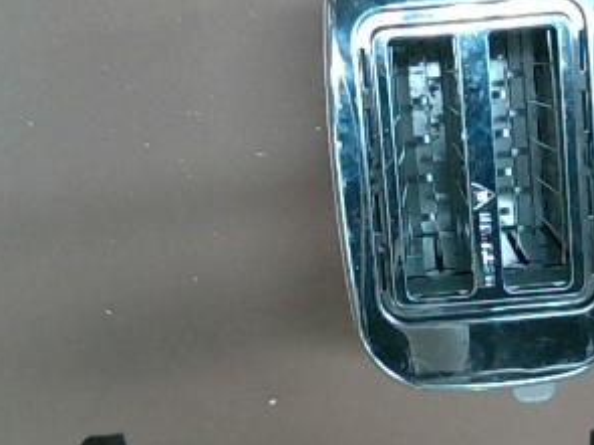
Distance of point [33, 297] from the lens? ~65 centimetres
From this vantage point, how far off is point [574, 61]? ~38 centimetres
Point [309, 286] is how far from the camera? ~61 centimetres
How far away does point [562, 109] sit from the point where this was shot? ~39 centimetres
